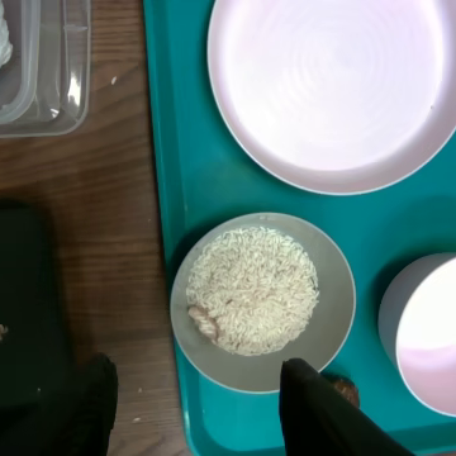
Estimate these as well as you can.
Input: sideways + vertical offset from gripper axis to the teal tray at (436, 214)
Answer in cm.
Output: right by 18.1, down by 5.6
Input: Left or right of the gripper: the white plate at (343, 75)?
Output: right
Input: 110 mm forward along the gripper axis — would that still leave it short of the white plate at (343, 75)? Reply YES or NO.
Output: YES
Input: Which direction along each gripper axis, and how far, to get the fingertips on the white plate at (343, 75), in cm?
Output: right by 10.2, up by 4.2, forward by 23.8
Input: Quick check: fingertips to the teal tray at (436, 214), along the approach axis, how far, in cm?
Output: 21.6
